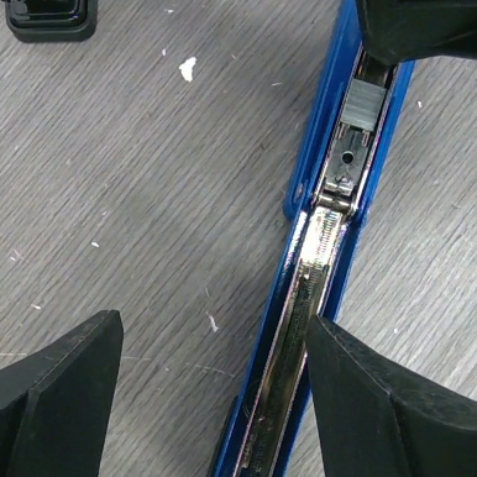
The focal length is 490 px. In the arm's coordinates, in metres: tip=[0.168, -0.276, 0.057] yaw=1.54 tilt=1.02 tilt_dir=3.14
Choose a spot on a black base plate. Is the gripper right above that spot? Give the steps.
Black base plate: pixel (68, 20)
Going straight down, the gripper lands at: (217, 326)
Error right in the picture: about -0.061 m
Error up in the picture: about 0.124 m
Picture right, in the arm's axes = (cos(yaw), sin(yaw)) = (cos(1.54), sin(1.54)) = (0.031, 1.000)
Picture up, in the arm's axes = (-sin(yaw), cos(yaw)) = (-1.000, 0.031)
Move = error right * picture right + error up * picture up = -0.061 * (0.031, 1.000) + 0.124 * (-1.000, 0.031) = (-0.126, -0.057) m
Goal = tip + move = (0.168, -0.276) + (-0.126, -0.057) = (0.042, -0.333) m
Distance to move = sqrt((-0.126)^2 + (-0.057)^2) = 0.138 m
Lined up (within 0.02 m)? 0.138 >= 0.02, so no
